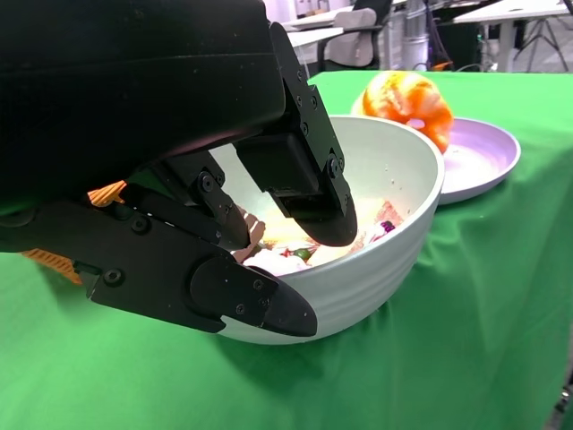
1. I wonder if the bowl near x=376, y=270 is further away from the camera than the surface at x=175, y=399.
No.
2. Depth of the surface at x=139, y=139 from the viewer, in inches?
~2.8 inches.
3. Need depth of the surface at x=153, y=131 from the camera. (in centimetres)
~7.2 centimetres.
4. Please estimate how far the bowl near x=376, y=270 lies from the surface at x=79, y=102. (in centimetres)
~14.7 centimetres.
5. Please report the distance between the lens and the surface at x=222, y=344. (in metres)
~0.240 metres.
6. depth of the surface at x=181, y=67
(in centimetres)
~7.4 centimetres.
